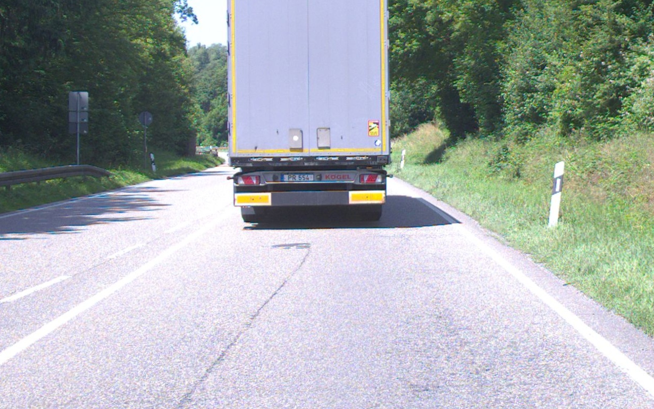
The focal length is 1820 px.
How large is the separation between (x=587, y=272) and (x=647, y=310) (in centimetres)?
413

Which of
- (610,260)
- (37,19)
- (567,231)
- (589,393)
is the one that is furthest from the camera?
(37,19)

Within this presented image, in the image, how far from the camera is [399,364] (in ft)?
39.6

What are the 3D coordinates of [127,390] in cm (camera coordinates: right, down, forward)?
(-118, 109, 1084)

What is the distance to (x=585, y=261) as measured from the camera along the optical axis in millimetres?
20103

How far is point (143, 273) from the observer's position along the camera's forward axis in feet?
65.2

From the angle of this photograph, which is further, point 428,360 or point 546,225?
point 546,225

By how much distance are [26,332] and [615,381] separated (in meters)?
4.92

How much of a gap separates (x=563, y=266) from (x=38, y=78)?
48857 mm

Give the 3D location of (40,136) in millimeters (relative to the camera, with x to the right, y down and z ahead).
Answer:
(-10698, -2500, 68388)

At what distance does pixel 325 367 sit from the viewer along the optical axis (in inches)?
468

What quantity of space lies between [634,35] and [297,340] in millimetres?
34294

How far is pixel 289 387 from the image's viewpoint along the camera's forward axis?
36.0 ft

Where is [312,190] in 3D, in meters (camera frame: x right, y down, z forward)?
(-0.23, -0.22, 29.09)

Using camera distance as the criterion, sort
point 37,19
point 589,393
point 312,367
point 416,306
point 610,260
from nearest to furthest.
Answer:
point 589,393 → point 312,367 → point 416,306 → point 610,260 → point 37,19

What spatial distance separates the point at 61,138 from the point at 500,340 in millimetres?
60698

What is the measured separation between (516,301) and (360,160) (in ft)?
38.0

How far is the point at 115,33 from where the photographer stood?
72.5 meters

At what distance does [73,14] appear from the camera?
69246 mm

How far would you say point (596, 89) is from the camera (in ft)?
177

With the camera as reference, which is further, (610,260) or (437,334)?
(610,260)

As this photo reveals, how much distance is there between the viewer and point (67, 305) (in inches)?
640

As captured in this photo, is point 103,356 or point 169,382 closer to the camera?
point 169,382
